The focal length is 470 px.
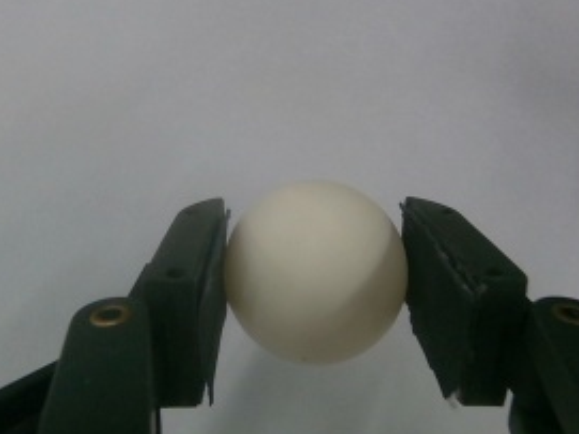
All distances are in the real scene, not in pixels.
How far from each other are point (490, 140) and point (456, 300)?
0.552 feet

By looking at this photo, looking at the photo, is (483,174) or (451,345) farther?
(483,174)

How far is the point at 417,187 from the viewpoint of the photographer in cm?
20.0

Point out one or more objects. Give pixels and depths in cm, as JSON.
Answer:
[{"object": "white ball", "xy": [315, 272], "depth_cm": 7.7}]

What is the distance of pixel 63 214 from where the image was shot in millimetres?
167

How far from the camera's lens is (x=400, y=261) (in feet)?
0.298

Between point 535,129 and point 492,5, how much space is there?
9.8 centimetres

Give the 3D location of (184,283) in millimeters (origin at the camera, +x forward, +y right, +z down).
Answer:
(71, -16, 10)

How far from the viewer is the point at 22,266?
0.155 m

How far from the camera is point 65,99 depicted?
0.194m

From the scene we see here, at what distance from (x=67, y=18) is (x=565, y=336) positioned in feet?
0.797

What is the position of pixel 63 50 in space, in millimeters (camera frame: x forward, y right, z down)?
(209, -106, -78)

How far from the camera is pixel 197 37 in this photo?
0.227 meters

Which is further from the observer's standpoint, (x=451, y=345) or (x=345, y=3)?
(x=345, y=3)

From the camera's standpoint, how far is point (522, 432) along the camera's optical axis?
6.9 cm

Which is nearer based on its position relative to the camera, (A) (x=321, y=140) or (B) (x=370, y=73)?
(A) (x=321, y=140)

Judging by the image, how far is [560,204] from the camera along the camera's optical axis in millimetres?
207

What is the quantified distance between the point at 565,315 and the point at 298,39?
7.95 inches
